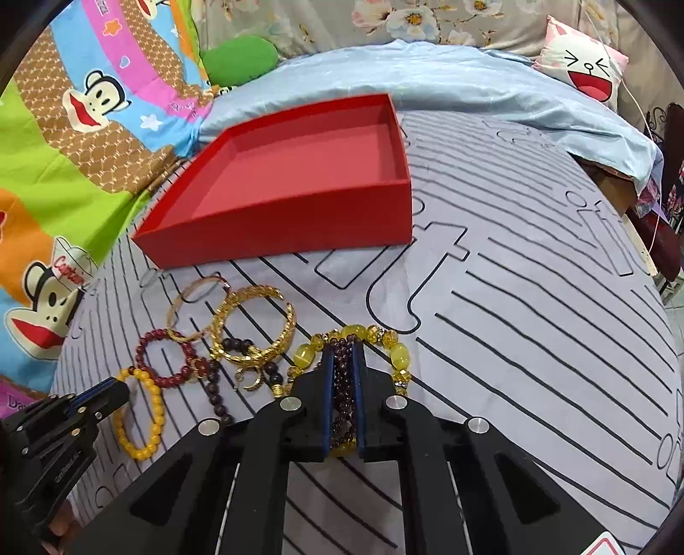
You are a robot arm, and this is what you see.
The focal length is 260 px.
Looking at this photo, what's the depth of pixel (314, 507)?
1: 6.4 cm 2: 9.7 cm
2
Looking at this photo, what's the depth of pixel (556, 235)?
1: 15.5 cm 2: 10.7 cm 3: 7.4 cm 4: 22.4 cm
1
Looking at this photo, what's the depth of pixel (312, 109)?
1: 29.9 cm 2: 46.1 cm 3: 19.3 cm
1
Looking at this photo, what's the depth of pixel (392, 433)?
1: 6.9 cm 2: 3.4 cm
1
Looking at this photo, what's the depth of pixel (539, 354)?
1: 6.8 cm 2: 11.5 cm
2
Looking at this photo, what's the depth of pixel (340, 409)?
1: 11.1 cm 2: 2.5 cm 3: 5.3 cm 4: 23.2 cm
1
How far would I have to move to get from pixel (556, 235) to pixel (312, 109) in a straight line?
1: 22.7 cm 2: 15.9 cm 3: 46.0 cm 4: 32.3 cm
4
